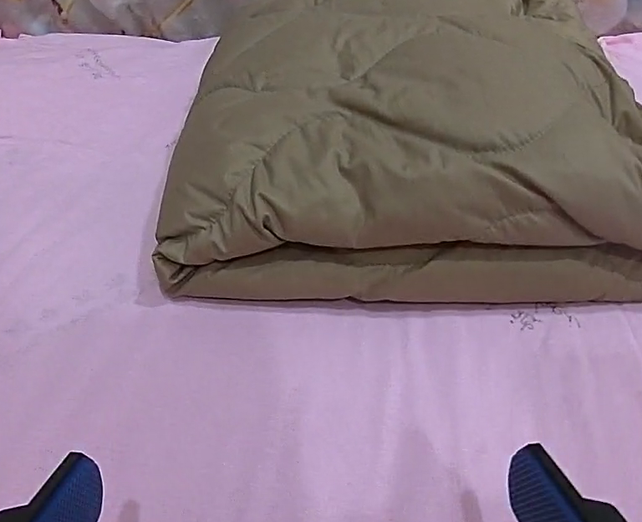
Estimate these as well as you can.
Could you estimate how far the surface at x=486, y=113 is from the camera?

Its depth is about 19.4 cm.

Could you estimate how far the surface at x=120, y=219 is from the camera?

Its depth is about 28.6 cm.

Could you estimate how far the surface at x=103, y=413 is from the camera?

Its depth is about 17.6 cm.

